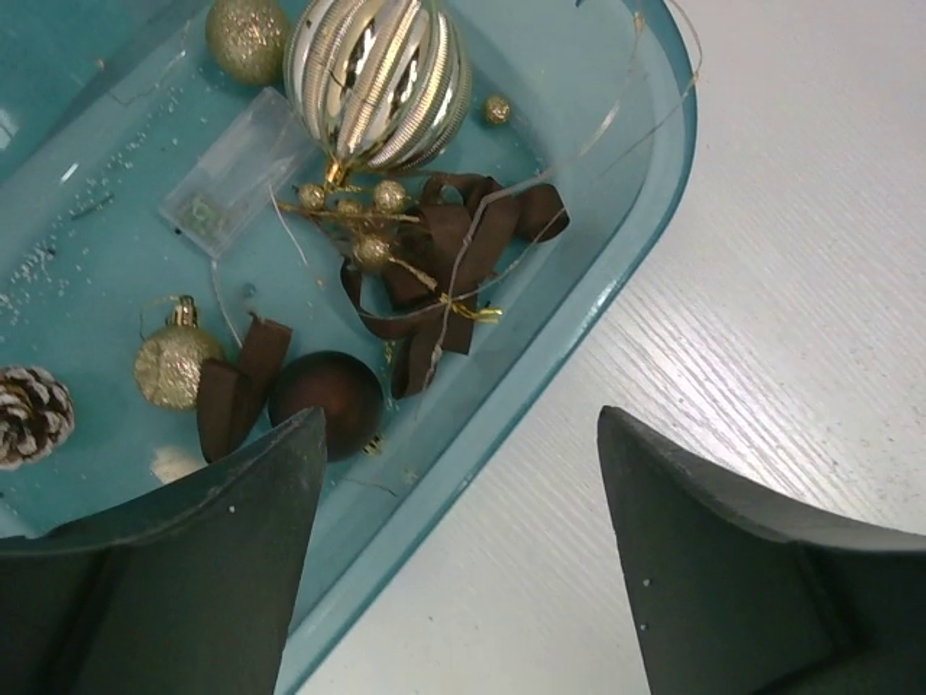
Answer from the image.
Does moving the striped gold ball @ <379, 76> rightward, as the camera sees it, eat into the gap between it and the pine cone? no
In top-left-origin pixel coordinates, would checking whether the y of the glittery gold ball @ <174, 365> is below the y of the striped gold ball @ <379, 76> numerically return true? no
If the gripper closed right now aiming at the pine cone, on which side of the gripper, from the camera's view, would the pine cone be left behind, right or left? left
